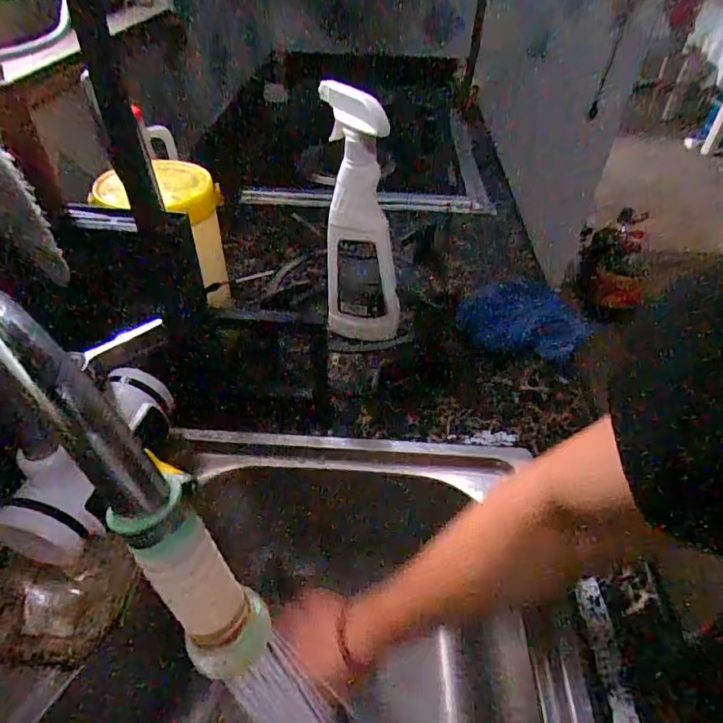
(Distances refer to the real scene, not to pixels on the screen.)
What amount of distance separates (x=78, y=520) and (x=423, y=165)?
43.5 centimetres

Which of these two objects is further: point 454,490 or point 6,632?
point 454,490

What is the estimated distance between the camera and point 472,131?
1.432 ft

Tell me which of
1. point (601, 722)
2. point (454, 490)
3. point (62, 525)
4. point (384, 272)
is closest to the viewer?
point (601, 722)

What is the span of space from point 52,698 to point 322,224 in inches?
21.57

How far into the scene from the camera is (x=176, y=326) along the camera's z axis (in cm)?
49.9

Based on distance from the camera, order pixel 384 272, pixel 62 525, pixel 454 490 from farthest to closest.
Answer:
pixel 384 272
pixel 454 490
pixel 62 525

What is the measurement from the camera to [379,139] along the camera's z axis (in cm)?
44.8

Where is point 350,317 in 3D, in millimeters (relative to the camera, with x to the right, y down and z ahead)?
(-13, -52, 593)

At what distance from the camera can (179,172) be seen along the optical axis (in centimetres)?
50.0

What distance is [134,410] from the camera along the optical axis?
42.7cm

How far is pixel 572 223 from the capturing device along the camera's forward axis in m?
0.469

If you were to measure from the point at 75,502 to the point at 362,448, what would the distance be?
0.830 feet

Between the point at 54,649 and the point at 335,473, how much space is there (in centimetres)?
25.9

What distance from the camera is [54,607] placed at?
1.242 feet

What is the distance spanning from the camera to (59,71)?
0.418m

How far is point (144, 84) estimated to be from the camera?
1.746ft

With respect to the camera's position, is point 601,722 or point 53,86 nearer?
point 601,722

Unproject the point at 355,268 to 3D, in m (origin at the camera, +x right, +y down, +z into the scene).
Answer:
(-0.007, -0.104, 0.550)

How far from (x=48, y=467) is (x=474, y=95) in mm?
446

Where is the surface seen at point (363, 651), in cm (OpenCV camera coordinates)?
(0.2, 22.9, 39.1)

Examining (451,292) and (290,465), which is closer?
(290,465)

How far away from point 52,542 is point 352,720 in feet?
0.915
